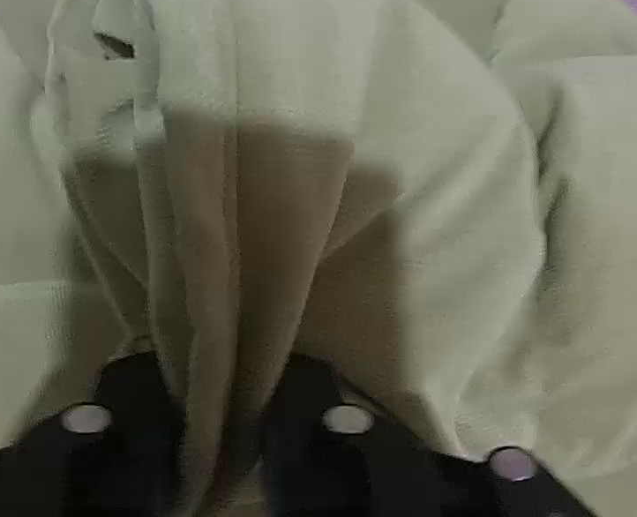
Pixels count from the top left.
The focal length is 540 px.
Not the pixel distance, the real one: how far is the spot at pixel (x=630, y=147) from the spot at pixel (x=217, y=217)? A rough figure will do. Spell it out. Fourteen centimetres
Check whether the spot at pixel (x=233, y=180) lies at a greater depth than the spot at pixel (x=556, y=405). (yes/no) No
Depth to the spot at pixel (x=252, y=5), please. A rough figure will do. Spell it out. Nine centimetres
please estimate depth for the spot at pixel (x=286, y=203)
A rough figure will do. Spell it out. Nine centimetres
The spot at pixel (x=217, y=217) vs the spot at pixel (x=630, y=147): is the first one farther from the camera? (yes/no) No
